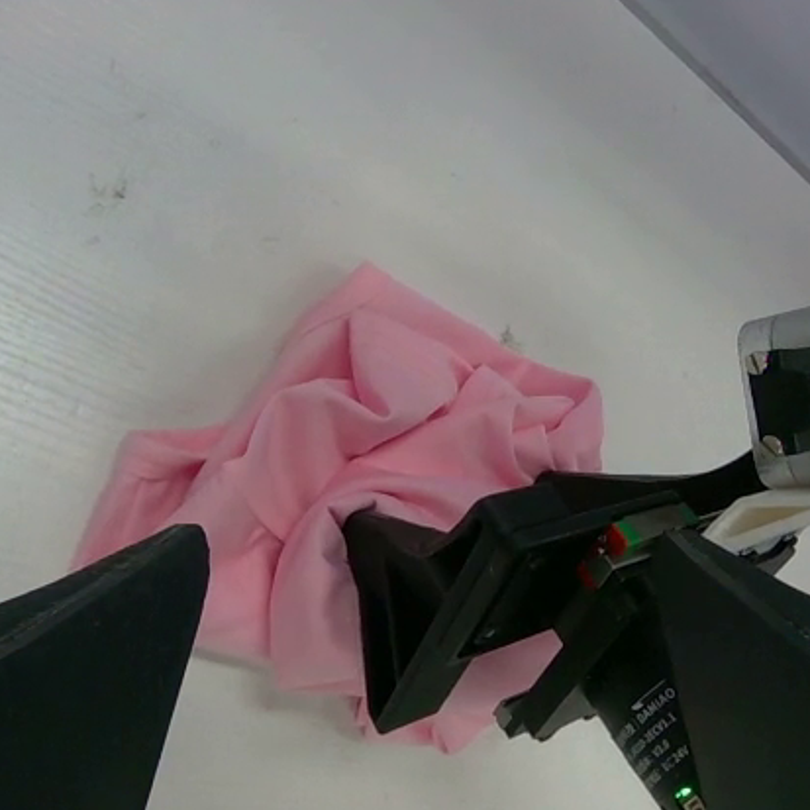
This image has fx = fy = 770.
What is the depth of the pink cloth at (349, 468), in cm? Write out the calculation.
Actual span ~ 18.3 cm
Edge pixels: (200, 645), (472, 325)
Span in pixels = sqrt((472 - 200)**2 + (645 - 325)**2) = 420 px
Depth = focal length * actual span / span in pixels = 770 * 18.3 / 420 = 33.5 cm
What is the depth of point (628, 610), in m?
0.186
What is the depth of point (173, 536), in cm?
13.6
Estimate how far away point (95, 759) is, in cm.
10.5
